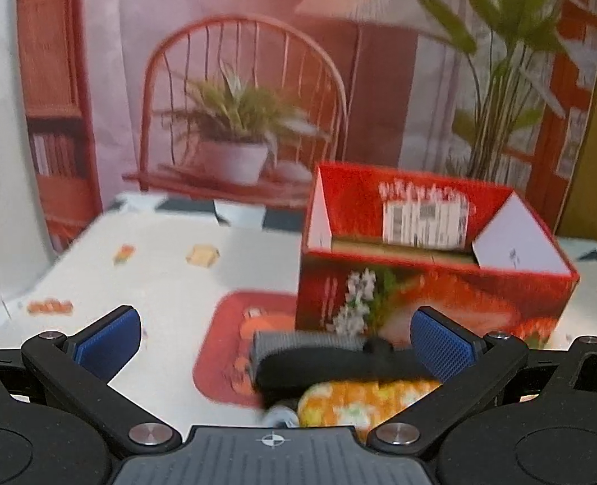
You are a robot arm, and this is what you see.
**depth check: the surface at (x=375, y=129) vs the surface at (x=242, y=310), which is farther
A. the surface at (x=242, y=310)
B. the surface at (x=375, y=129)**
B. the surface at (x=375, y=129)

**Can you tell if the surface at (x=596, y=44) is more than 100 centimeters away from the camera?
A. No
B. Yes**
A. No

**Compare the depth of the surface at (x=208, y=418) and the surface at (x=168, y=320). Which is farther?
A. the surface at (x=208, y=418)
B. the surface at (x=168, y=320)**
B. the surface at (x=168, y=320)

**Compute the depth of the surface at (x=284, y=88) in camera coordinates.
A. 70.5 centimeters
B. 138.0 centimeters**
A. 70.5 centimeters

**Does the gap between the lens and the surface at (x=570, y=327) exceed 29 centimeters?
A. No
B. Yes**
B. Yes

